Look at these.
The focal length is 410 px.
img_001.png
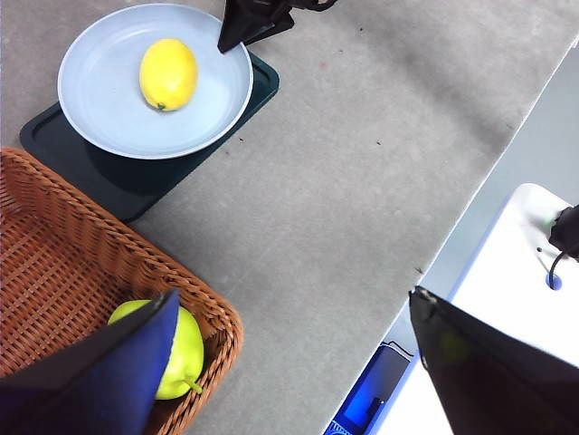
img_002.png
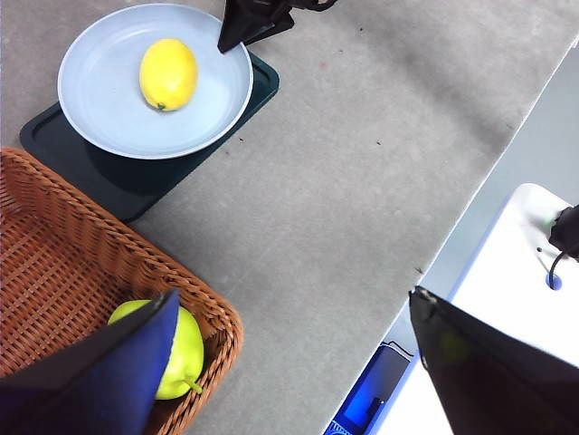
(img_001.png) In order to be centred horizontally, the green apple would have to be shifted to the right.
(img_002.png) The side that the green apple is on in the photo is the left.
